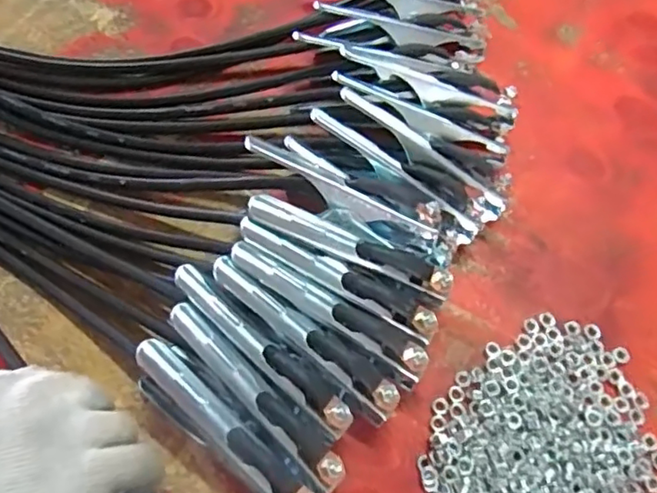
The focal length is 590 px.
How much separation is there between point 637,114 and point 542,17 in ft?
0.384

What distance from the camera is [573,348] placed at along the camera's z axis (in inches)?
15.69

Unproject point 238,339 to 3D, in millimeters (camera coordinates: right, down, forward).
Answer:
(-55, 55, 355)

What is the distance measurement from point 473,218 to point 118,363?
0.259m

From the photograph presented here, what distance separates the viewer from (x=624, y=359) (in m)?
0.398

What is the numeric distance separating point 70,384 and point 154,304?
3.71 inches

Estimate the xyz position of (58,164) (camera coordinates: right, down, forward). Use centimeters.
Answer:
(-21.0, -6.4, 44.1)

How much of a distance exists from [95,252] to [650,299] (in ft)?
1.280

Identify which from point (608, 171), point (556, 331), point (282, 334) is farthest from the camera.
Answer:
point (608, 171)

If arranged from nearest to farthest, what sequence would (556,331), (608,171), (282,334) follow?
(282,334)
(556,331)
(608,171)

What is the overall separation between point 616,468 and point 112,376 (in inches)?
12.65

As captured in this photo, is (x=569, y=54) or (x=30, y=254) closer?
(x=30, y=254)

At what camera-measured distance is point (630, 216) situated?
0.445m

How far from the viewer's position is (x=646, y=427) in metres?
0.383

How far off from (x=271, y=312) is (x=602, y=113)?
0.314m

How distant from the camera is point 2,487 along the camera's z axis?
0.915 feet

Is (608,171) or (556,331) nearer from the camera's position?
(556,331)

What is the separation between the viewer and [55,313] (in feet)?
1.326

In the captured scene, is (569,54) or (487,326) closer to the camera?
(487,326)

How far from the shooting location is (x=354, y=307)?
365 millimetres

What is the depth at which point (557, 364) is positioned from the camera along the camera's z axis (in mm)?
392

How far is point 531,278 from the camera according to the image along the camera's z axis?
42.1cm

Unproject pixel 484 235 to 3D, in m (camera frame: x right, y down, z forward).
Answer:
(0.110, -0.009, 0.427)
